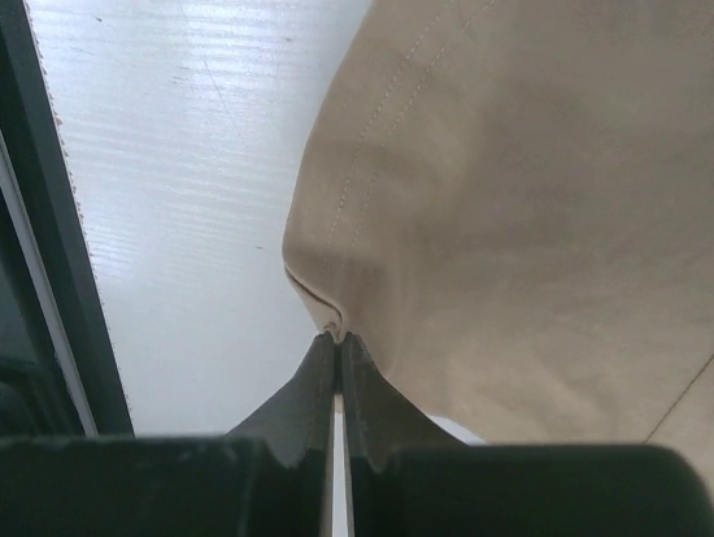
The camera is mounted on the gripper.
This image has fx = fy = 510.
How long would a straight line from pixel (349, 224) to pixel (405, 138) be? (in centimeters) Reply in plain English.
The 3D distance between pixel (349, 224) and pixel (405, 138) comes to 3.3 cm.
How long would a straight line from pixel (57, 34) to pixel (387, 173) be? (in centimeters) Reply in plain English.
The 3D distance between pixel (57, 34) and pixel (387, 173) comes to 10.9 cm.
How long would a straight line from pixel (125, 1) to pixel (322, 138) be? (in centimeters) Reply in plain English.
The 3D distance between pixel (125, 1) and pixel (322, 138) comes to 6.7 cm.
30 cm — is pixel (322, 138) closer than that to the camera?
yep
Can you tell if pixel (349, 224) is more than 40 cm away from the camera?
nope
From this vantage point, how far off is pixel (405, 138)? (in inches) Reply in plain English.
Measured from the camera, pixel (405, 138) is 6.1 in away.
